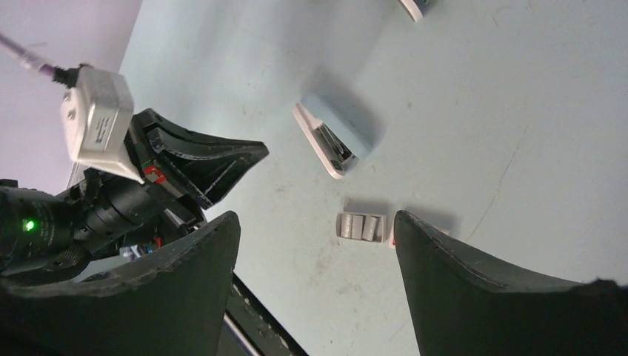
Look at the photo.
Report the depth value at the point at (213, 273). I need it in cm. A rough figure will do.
About 11 centimetres from the camera.

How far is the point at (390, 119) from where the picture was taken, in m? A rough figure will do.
The depth is 0.35 metres.

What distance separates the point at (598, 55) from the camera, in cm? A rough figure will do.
26 centimetres, roughly.

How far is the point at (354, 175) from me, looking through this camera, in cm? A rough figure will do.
It's roughly 37 centimetres from the lens.

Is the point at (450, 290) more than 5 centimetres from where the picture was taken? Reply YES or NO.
YES

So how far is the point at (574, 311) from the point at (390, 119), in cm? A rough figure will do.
Roughly 32 centimetres in a straight line.

